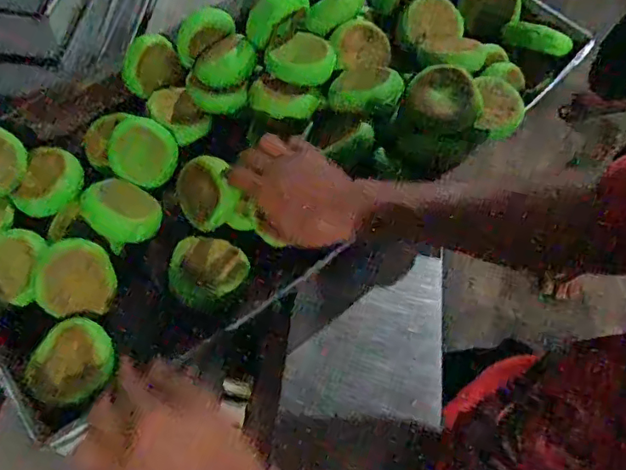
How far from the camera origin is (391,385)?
0.59 meters

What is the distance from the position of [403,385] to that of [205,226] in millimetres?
277

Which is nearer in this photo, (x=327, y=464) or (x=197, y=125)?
(x=327, y=464)

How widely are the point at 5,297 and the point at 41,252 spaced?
57 millimetres

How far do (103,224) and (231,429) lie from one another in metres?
0.26

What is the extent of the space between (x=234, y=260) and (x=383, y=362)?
196 millimetres

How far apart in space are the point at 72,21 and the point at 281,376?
488 mm

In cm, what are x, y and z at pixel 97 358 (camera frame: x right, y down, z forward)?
(-22.0, 12.5, 55.0)

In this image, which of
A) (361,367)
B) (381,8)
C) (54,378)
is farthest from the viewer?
(381,8)

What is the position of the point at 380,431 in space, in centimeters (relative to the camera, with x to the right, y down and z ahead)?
(6.9, 20.1, 57.3)

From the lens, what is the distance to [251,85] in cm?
63.7

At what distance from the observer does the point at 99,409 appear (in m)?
0.53

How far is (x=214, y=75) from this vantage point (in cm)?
63.9

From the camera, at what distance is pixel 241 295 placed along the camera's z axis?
0.58 m

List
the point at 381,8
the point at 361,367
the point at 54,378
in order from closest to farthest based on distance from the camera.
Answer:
the point at 54,378 → the point at 361,367 → the point at 381,8

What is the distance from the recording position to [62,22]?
24.43 inches

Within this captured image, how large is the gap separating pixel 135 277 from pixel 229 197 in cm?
13.2

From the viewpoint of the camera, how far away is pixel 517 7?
71.1cm

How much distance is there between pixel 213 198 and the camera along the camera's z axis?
1.974ft

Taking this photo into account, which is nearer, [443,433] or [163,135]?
[443,433]

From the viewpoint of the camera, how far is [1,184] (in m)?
0.60

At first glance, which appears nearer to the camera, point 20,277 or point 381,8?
point 20,277

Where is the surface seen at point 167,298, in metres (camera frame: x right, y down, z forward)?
(-0.157, 0.067, 0.578)
